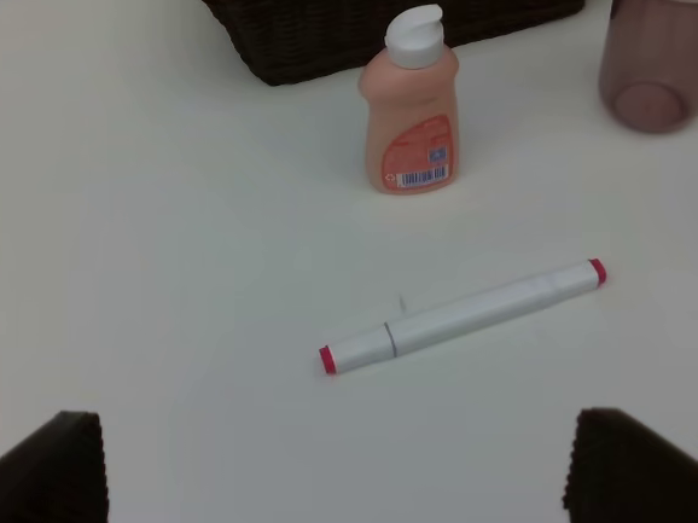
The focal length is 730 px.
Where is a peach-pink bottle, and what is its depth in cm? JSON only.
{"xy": [412, 149], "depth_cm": 41.5}
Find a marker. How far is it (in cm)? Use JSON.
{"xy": [409, 335], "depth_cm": 38.0}
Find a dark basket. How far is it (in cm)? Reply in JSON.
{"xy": [302, 21], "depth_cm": 46.1}
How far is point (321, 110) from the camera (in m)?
0.49
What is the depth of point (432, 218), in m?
0.43
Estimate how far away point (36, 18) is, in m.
0.58
